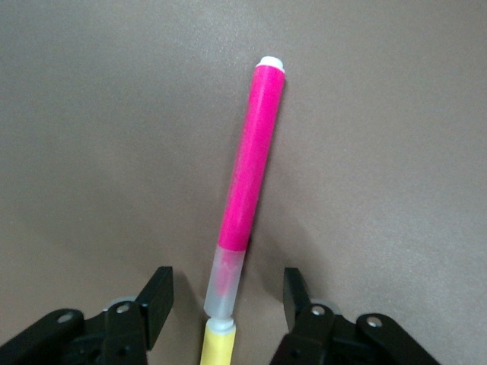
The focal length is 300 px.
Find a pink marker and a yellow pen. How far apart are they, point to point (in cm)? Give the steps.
Pink marker: at (250, 164), depth ≈ 14.1 cm
Yellow pen: at (216, 346), depth ≈ 14.7 cm
Offset across the image ≈ 9.2 cm
Depth offset = 14.7 - 14.1 = 0.6 cm
Distance = √(offset across the image² + depth offset²) = √(9.2² + 0.6²) = 9.2 cm
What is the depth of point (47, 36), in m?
0.17
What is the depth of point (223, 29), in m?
0.15
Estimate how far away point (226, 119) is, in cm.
15.5
